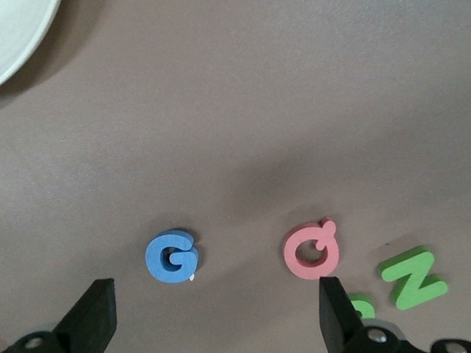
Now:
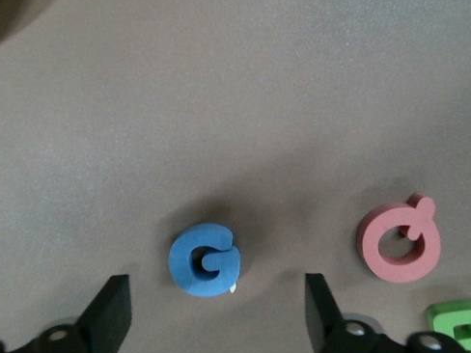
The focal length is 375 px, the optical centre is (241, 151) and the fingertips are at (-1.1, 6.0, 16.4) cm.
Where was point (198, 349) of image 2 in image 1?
[164, 321]
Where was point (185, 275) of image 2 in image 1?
[157, 266]
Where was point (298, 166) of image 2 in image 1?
[244, 191]
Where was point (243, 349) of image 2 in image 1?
[197, 323]
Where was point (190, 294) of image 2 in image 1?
[160, 280]
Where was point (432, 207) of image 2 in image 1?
[334, 228]
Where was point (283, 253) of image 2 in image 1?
[229, 253]
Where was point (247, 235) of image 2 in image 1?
[204, 239]
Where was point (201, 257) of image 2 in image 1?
[169, 254]
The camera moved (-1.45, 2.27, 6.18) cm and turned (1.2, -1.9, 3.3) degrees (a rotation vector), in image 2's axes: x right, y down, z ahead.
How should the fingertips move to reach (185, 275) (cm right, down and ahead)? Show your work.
In image 1: (157, 266)
Lens distortion: small
Corrected for the turn = (157, 266) rotated by (-1.2, 1.9, -3.3) degrees = (176, 278)
Disparity in x = 176 - 185 = -9 px, too small to triangulate
Estimated depth ≈ 16.5 cm
Right of the camera = (x - centre x) × depth / focal length = (185 - 241) × 16.5 / 375 = -2.5 cm
Down from the camera = (y - centre y) × depth / focal length = (275 - 151) × 16.5 / 375 = 5.5 cm
From the fingertips = (right, down, depth) - fingertips = (-2.5, 5.5, 16.5) - (-1.1, 6.0, 16.4) = (-1.4, -0.5, 0.1) cm
Between the fingers? yes
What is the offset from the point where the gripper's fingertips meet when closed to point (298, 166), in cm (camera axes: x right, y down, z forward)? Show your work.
In image 1: (244, 191)
Lens distortion: small
Corrected for the turn = (244, 191) rotated by (-1.2, 1.9, -3.3) degrees = (259, 198)
Disparity in x = 259 - 298 = -39 px
Pixels from centre = 259 - 241 = 18 px
Depth = (focal length × move right - pixels from centre × move ahead) / disparity = (375 × (-1.45) - 18 × 6.18) / (-39) = (-543.75 - 111.24) / (-39) = -654.99 / (-39) = 16.8 cm
Right of the camera = (x - centre x) × depth / focal length = (298 - 241) × 16.8 / 375 = 2.6 cm
Down from the camera = (y - centre y) × depth / focal length = (166 - 151) × 16.8 / 375 = 0.7 cm
From the fingertips = (right, down, depth) - fingertips = (2.6, 0.7, 16.8) - (-1.1, 6.0, 16.4) = (3.7, -5.3, 0.4) cm
Between the fingers? no
